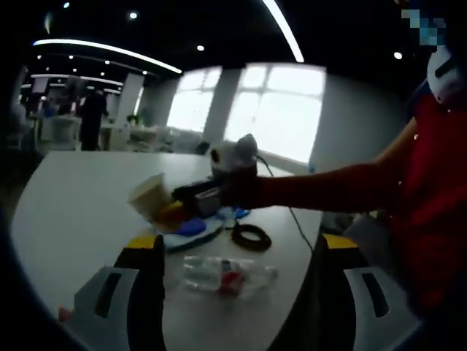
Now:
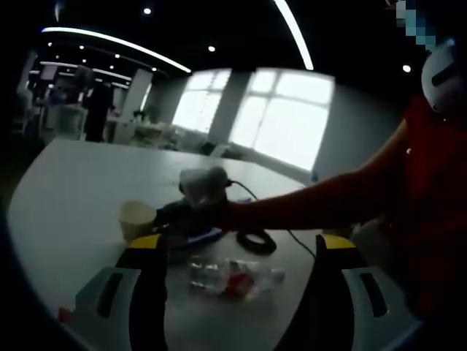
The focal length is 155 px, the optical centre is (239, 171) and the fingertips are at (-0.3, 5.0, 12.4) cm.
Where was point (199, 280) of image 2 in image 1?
[194, 279]
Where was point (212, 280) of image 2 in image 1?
[206, 279]
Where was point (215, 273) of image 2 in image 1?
[209, 271]
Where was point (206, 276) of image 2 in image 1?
[201, 274]
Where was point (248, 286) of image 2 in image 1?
[241, 285]
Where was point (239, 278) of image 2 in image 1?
[232, 278]
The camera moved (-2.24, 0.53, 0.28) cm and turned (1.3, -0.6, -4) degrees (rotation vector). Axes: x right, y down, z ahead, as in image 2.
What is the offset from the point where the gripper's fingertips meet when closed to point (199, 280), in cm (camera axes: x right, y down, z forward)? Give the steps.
Match in image 1: (194, 279)
Lens distortion: too large to triangulate
Estimated depth: about 19.4 cm
Right of the camera: about -6.3 cm
Down from the camera: about 17.1 cm
Offset = (right, down, depth) - fingertips = (-6.3, 17.1, 19.4) - (-0.3, 5.0, 12.4) = (-6.0, 12.1, 7.0) cm
Would closing now pinch that exact spot? no
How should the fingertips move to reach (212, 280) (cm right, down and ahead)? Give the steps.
Match in image 1: (206, 279)
Lens distortion: too large to triangulate
Estimated depth: about 19.7 cm
Right of the camera: about -4.2 cm
Down from the camera: about 17.0 cm
Offset = (right, down, depth) - fingertips = (-4.2, 17.0, 19.7) - (-0.3, 5.0, 12.4) = (-3.9, 12.0, 7.3) cm
Would closing now pinch that exact spot? no
